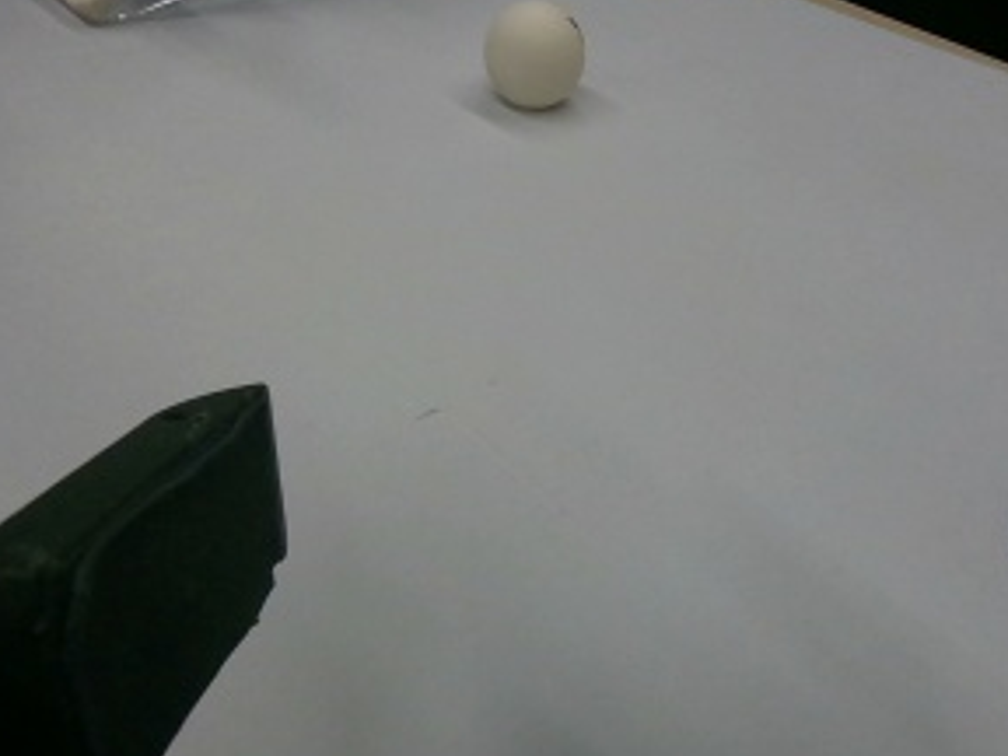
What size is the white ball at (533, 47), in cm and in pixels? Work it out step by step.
Actual size ≈ 3.9 cm
Edge pixels: (533, 1), (533, 106)
Size in the image = 106 - 1 = 105 px
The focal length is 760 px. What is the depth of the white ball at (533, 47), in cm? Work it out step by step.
Distance = focal length * actual size / size in the image = 760 * 3.9 / 105 = 28.2 cm
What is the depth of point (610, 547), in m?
0.17
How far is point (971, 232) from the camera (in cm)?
28.2
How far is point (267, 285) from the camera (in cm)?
21.2
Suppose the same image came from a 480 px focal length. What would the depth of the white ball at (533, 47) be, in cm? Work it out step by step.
Distance = focal length * actual size / size in the image = 480 * 3.9 / 105 = 17.8 cm
